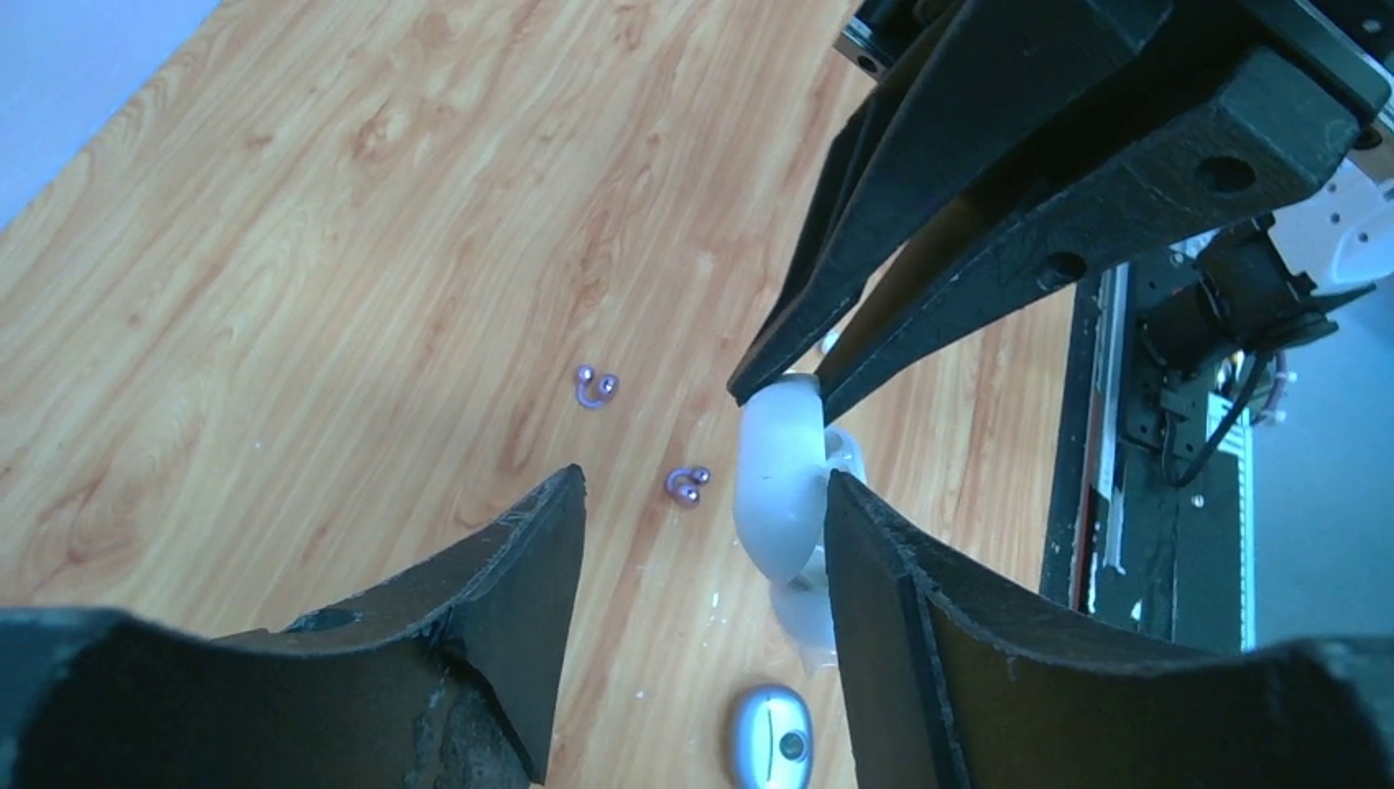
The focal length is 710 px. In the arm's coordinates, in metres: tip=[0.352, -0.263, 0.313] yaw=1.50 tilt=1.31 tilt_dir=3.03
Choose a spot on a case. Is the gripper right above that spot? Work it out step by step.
Case: pixel (780, 493)
Going straight down, the gripper lands at: (629, 632)
Offset right in the picture ≈ 0.015 m
Offset up in the picture ≈ -0.003 m
Picture right, in the arm's axes = (cos(yaw), sin(yaw)) = (cos(1.50), sin(1.50)) = (0.071, 0.997)
Picture up, in the arm's axes = (-sin(yaw), cos(yaw)) = (-0.997, 0.071)
Move = offset right × picture right + offset up × picture up = 0.015 × (0.071, 0.997) + (-0.003) × (-0.997, 0.071) = (0.004, 0.015) m
New position = tip + move = (0.352, -0.263) + (0.004, 0.015) = (0.356, -0.248) m
Distance to move = √(0.004² + 0.015²) = 0.016 m
Lined up (within 0.02 m)? 0.016 < 0.02, so yes
